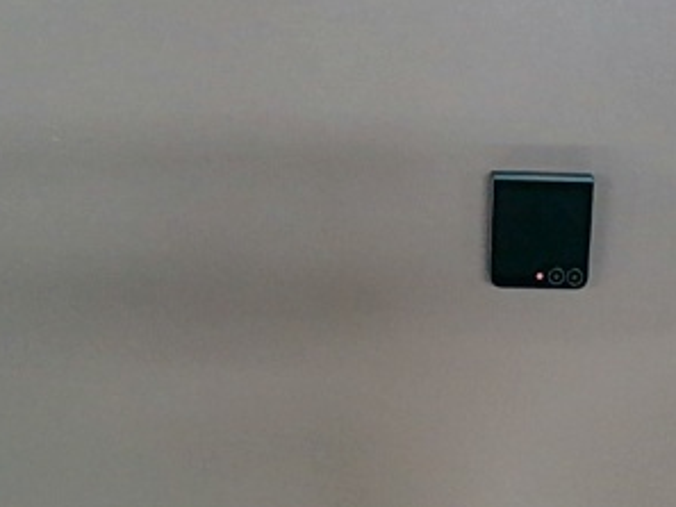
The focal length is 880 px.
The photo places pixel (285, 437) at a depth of 0.70 meters.
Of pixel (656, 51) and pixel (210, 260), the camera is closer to pixel (656, 51).
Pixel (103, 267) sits 0.68 meters from the camera.
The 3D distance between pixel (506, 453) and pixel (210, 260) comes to 0.27 meters.
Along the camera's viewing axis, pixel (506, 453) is 0.67 meters out.
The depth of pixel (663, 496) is 0.66 meters.
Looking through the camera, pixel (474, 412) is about 0.67 meters away.
